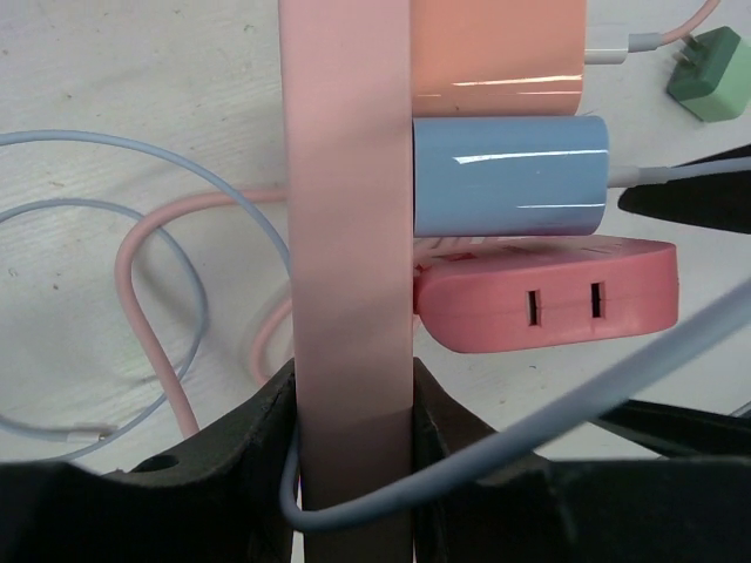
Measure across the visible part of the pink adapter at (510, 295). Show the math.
True size ≈ 5.3 cm
Edges: (415, 306), (677, 276)
Size in the image = sqrt((677 - 415)^2 + (306 - 276)^2) = 264 px
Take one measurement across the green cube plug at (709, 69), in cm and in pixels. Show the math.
True size ≈ 5.5 cm
Edges: (709, 32), (709, 121)
Size in the image = 121 - 32 = 89 px
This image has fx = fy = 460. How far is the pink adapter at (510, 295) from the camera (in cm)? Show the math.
Distance = focal length * true size / size in the image = 460 * 5.3 / 264 = 9.2 cm
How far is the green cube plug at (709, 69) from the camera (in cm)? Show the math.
Distance = focal length * true size / size in the image = 460 * 5.5 / 89 = 28.4 cm
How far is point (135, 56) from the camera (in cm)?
21.3
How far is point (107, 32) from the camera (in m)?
0.21
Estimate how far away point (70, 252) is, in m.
0.22
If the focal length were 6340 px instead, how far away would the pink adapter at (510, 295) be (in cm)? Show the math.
Distance = focal length * true size / size in the image = 6340 * 5.3 / 264 = 127.3 cm
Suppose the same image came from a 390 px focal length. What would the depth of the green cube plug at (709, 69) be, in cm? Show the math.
Distance = focal length * true size / size in the image = 390 * 5.5 / 89 = 24.1 cm
